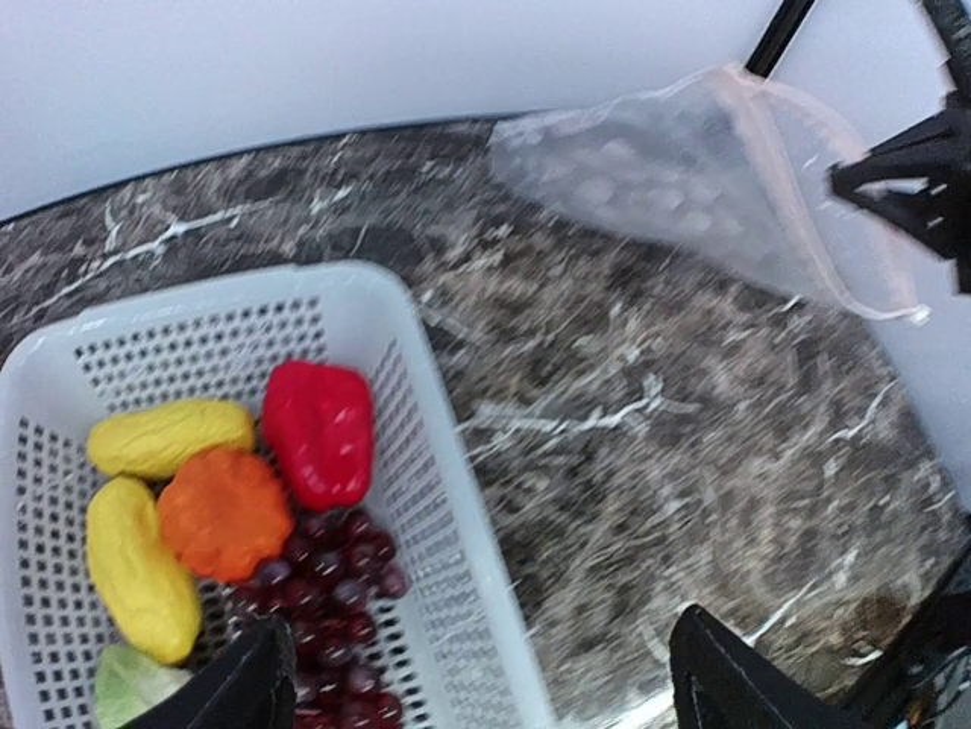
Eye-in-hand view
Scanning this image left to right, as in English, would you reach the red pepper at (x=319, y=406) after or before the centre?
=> before
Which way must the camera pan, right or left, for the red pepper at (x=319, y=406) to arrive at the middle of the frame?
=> left
